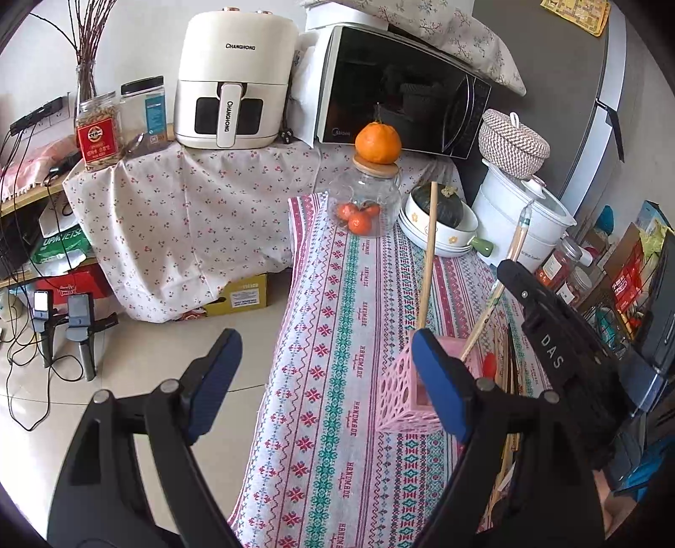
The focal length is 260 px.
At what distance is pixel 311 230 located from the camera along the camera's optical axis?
489 mm

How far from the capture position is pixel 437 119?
0.51 meters

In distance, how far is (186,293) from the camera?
0.49 meters

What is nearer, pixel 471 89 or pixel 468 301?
pixel 468 301

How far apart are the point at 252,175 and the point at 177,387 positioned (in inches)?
19.44

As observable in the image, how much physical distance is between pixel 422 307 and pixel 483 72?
607 millimetres

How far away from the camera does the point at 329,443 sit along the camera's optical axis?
0.22m

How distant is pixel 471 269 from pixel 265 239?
1.538 feet

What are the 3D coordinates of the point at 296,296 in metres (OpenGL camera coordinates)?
(-0.062, -0.034, -0.384)

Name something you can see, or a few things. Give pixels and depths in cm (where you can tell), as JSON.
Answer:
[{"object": "bare wooden chopstick", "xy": [428, 252]}, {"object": "pink holder", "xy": [401, 396], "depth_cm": 20.1}, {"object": "wrapped chopsticks", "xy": [519, 237], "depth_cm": 15.9}, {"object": "green squash", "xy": [443, 207], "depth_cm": 41.8}]

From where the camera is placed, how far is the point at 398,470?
20.9 centimetres

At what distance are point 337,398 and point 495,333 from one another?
0.924 feet

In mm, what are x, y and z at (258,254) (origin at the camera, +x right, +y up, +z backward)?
(-192, 47, -616)

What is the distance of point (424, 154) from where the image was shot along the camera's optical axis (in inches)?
24.14

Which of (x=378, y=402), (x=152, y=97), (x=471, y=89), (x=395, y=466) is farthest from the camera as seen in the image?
(x=471, y=89)

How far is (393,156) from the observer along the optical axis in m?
0.39

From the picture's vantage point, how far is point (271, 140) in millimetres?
478

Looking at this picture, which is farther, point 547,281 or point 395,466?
point 547,281
